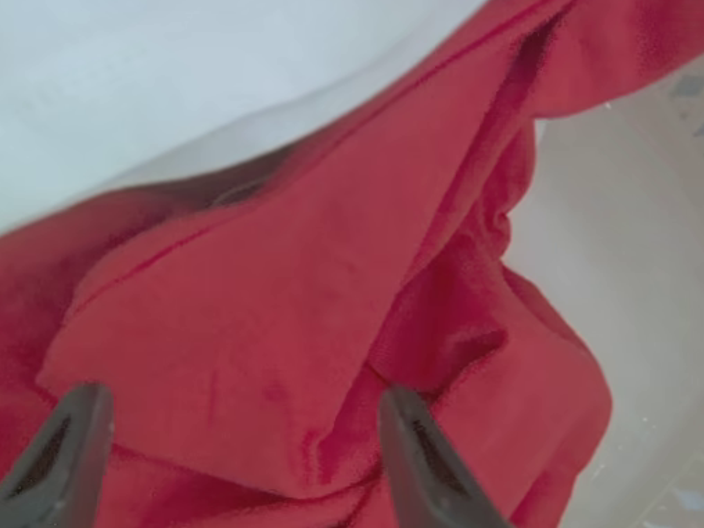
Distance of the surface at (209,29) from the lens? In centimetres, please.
9.3 cm
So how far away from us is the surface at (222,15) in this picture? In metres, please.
0.093 m
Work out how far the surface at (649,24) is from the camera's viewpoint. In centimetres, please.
11.8 cm
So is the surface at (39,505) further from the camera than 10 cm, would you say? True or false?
false
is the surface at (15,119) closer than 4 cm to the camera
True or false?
false
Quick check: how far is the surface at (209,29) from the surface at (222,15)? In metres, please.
0.002 m
